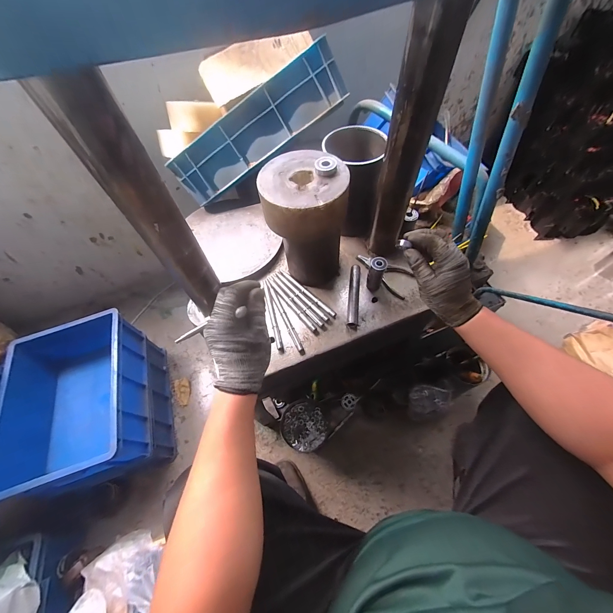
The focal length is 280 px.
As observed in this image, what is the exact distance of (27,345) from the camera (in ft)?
2.498

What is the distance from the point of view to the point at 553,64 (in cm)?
101.7

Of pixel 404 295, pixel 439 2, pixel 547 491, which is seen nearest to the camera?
pixel 439 2

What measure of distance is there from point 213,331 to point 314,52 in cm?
60.0

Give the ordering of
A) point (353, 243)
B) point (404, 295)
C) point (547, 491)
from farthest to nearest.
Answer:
point (353, 243)
point (404, 295)
point (547, 491)

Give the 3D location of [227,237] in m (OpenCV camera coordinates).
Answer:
(-0.188, -0.163, 0.652)

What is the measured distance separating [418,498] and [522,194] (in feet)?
4.303

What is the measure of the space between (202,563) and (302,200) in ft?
1.465

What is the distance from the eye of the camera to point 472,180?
0.556m

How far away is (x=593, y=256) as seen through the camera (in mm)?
1095

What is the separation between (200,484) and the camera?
31.5cm

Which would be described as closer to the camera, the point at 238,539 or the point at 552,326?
the point at 238,539

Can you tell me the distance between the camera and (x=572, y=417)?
336 mm

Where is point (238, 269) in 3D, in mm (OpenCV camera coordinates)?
(-149, -81, 605)

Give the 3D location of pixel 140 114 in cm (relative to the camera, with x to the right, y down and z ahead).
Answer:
(-44.1, -50.9, 73.1)

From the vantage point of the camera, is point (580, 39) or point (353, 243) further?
point (580, 39)

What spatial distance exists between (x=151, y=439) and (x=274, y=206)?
697 mm

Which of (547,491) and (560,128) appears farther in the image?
(560,128)

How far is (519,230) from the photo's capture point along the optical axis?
1226 mm

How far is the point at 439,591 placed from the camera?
28.9 cm

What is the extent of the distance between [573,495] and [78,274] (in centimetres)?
141.8

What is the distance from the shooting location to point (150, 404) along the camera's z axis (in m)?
0.787

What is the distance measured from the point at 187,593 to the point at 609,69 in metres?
1.762
